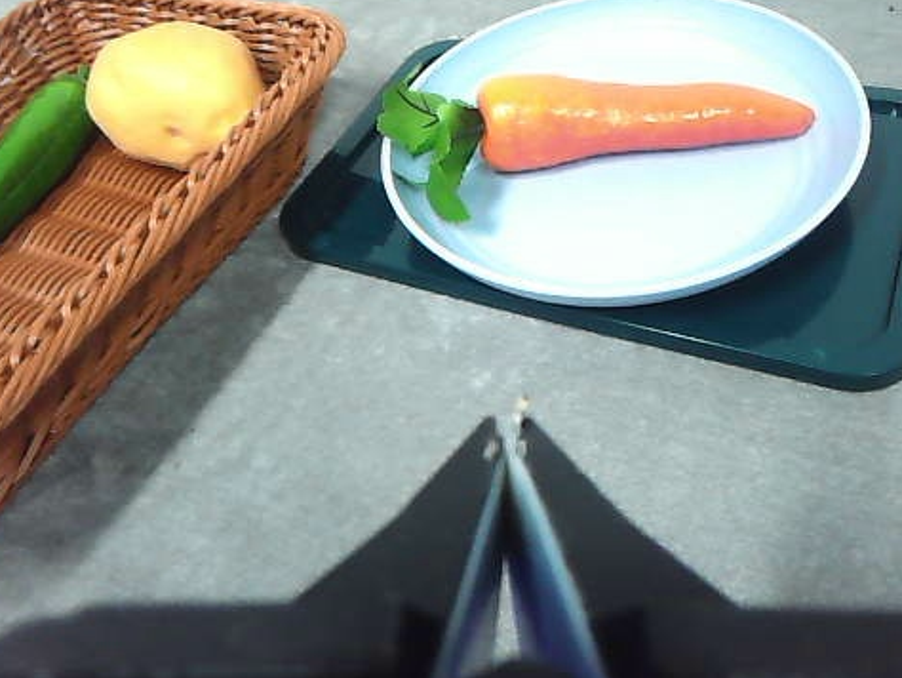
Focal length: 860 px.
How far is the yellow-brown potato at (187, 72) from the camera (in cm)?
38.7
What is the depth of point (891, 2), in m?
0.430
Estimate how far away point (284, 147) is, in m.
0.369
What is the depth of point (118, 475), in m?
0.306
